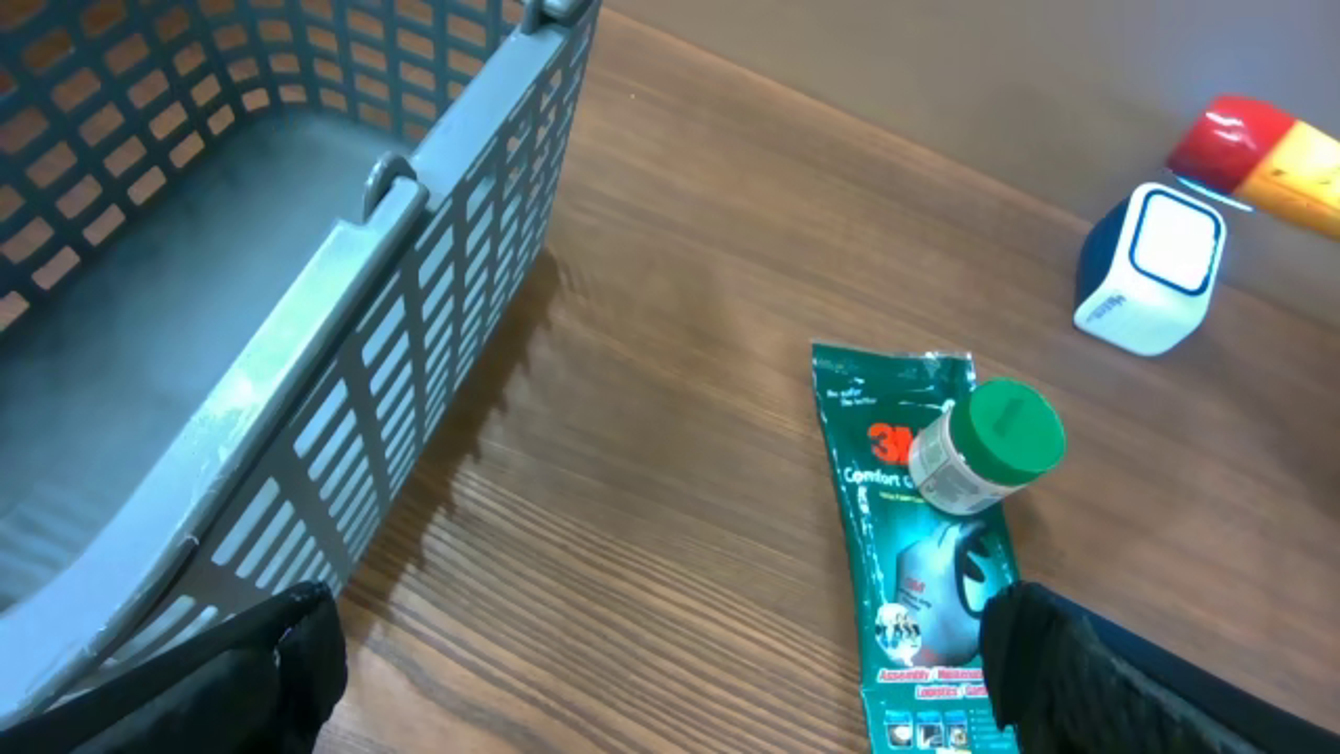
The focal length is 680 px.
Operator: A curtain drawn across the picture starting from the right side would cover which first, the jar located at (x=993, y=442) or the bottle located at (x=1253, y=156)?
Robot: The bottle
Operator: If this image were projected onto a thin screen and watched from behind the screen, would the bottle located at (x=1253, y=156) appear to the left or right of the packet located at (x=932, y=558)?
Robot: Left
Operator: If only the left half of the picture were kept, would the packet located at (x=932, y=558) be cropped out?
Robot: Yes
